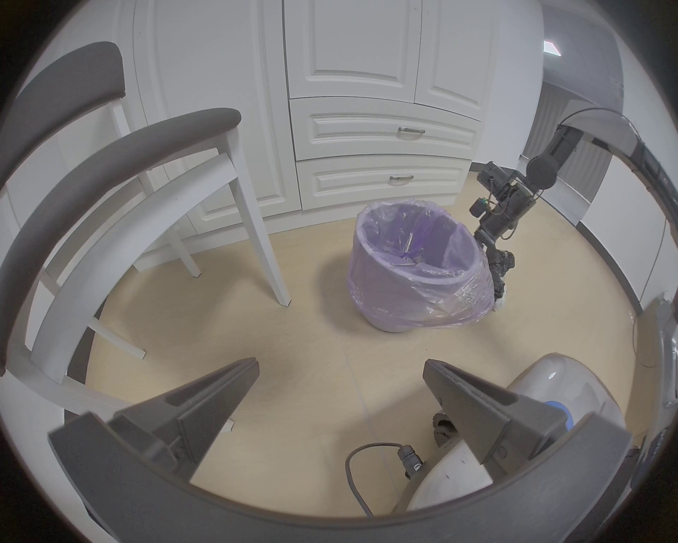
What is the depth value of point x=308, y=358? No need to be exact.
Measured from the camera, point x=308, y=358 is 0.40m away.
Is point x=472, y=339 more distant from the camera than 0.3m? Return a boolean.
True
Under 0.2m from the camera, point x=333, y=123? Return a boolean.
False
Depth check: which is nearer the camera, point x=429, y=363 or point x=284, y=317?
Depth-wise, of point x=429, y=363 and point x=284, y=317, the nearer is point x=429, y=363.
Point x=256, y=134 and point x=317, y=186: which of them is farther from the lens?
Looking at point x=256, y=134 and point x=317, y=186, the one further back is point x=317, y=186.
Let me check the distance from point x=472, y=339 to point x=308, y=358. No need to be exact.
Straight-line distance, point x=472, y=339 to point x=308, y=358: 0.43m.
